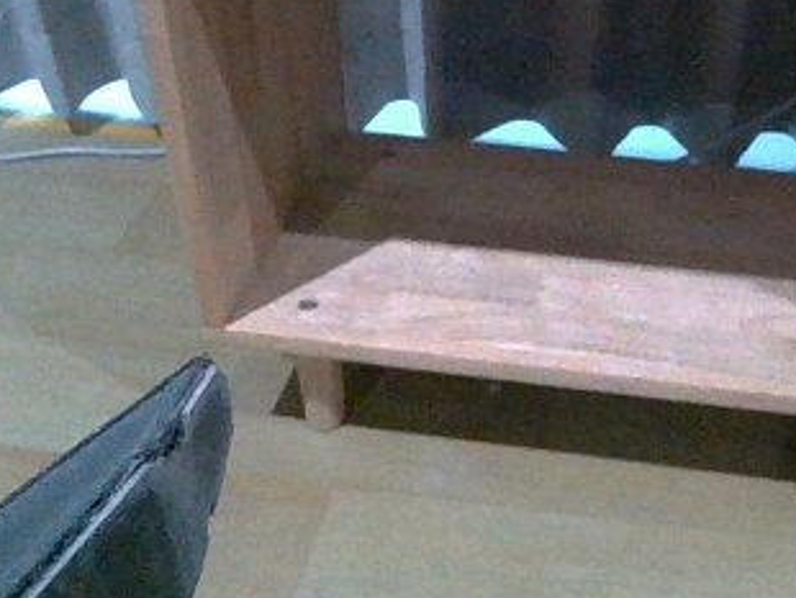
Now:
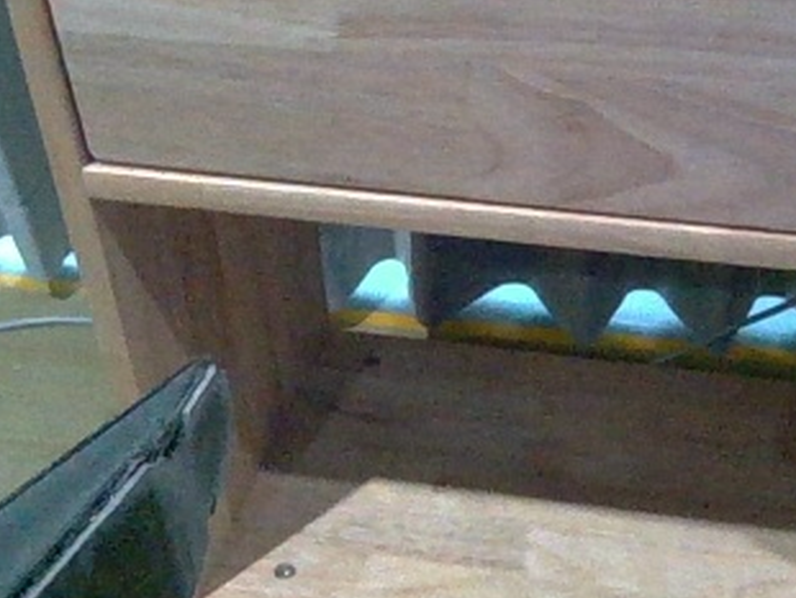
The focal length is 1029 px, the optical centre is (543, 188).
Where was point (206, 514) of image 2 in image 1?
on the gripper
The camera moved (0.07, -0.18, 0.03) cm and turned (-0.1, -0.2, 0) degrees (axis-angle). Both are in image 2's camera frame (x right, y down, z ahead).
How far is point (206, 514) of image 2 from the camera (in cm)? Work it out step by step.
Same point in image 1: it moves with the camera, so can't triangulate
Depth: about 9.7 cm
